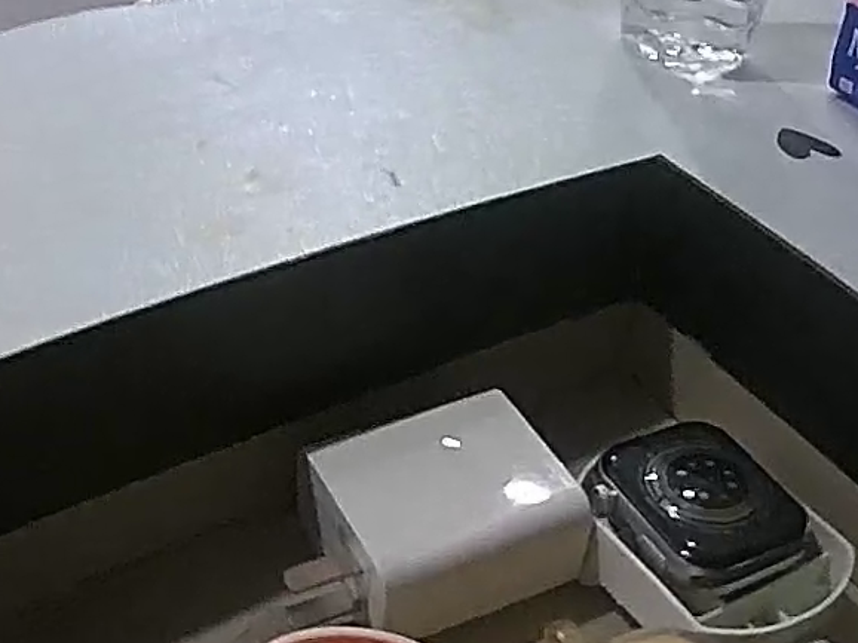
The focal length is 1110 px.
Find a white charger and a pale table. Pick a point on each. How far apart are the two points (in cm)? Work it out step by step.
White charger: at (446, 510), depth ≈ 22.9 cm
Pale table: at (112, 168), depth ≈ 37.9 cm
Difference across the image ≈ 15.6 cm
Depth difference = 37.9 - 22.9 = 15.0 cm
Distance = √(difference across the image² + depth difference²) = √(15.6² + 15.0²) = 21.6 cm
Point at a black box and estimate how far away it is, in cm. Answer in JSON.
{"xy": [260, 361], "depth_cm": 23.4}
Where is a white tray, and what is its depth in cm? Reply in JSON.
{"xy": [781, 590], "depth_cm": 22.3}
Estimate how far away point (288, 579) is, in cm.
22.3
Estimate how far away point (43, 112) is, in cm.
40.9
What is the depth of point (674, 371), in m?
0.290
